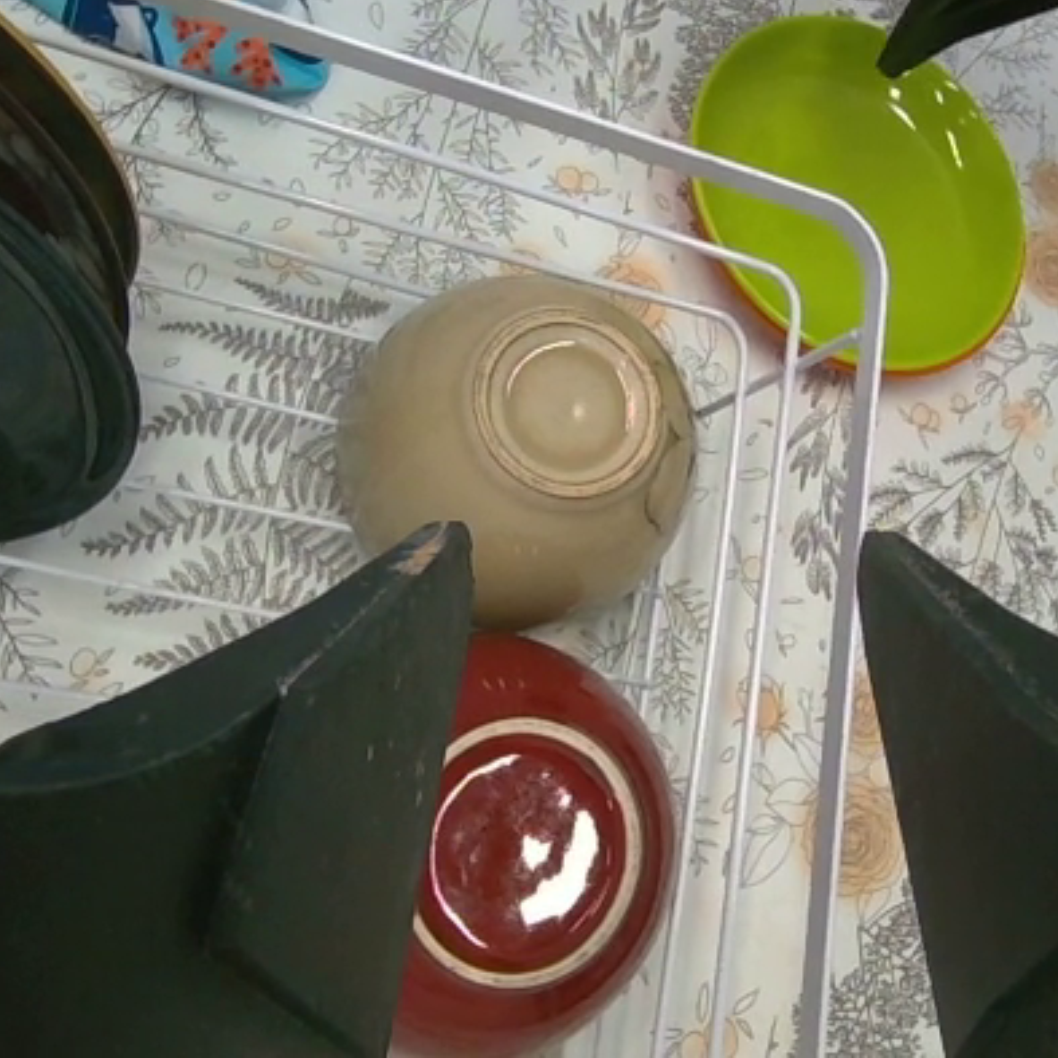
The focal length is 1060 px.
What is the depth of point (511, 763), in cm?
25.0
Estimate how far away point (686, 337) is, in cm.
39.6
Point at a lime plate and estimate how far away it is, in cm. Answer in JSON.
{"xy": [796, 103], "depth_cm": 43.9}
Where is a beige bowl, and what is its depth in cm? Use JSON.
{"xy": [516, 412], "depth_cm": 28.2}
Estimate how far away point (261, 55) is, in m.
0.34
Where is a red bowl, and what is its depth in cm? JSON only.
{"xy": [551, 836], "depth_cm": 24.8}
